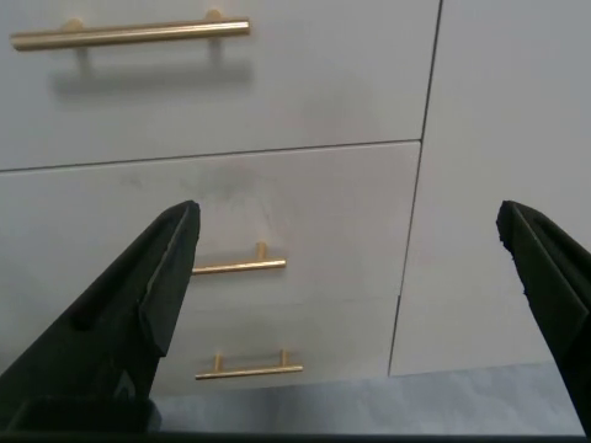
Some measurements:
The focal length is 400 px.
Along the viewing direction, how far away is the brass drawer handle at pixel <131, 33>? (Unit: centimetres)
25.7 cm.

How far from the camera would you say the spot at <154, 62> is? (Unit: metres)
0.281 m.

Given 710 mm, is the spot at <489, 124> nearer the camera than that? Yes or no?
Yes.

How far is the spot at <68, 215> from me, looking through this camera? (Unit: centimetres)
38.4 cm.

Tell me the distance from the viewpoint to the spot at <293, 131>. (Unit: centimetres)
32.4 cm.

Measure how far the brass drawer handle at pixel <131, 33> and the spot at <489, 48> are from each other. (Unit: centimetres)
24.3 cm.

